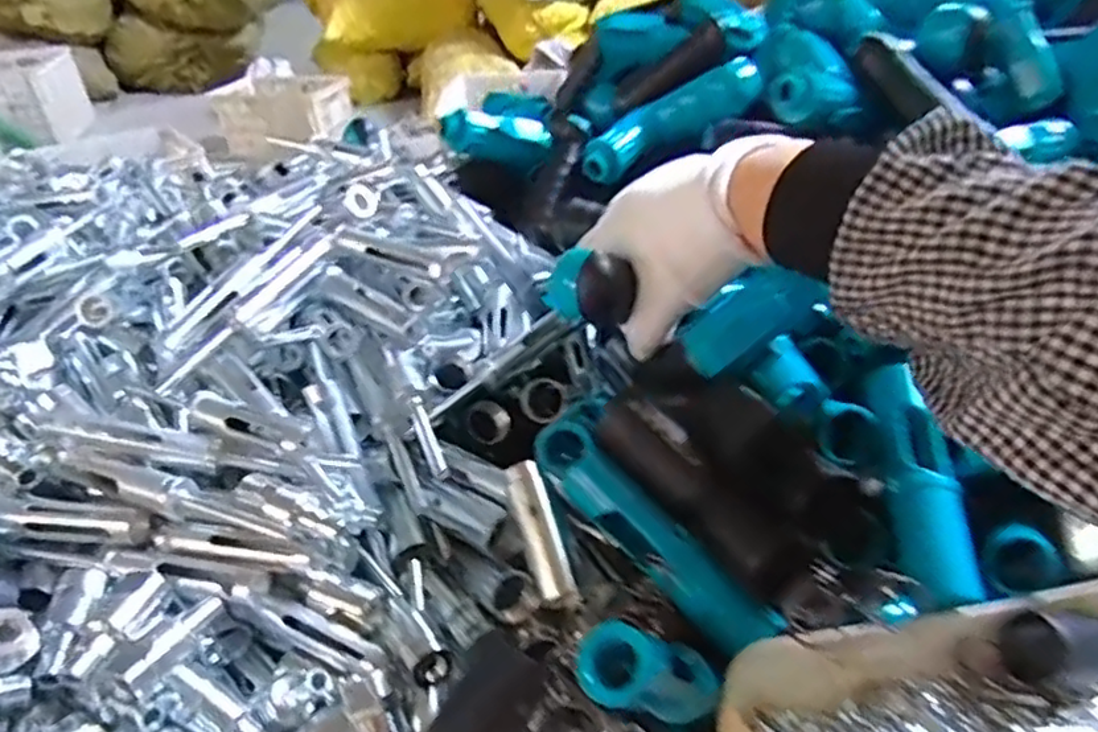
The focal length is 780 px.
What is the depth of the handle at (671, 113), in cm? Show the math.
Edge pixels: (582, 173), (761, 78)
Actual span ≈ 15.3 cm
Span in the image = √((761 − 582)² + (173 − 78)²) = 203 px
Depth = focal length × actual span ÷ span in the image = 780 × 15.3 ÷ 203 = 58.8 cm
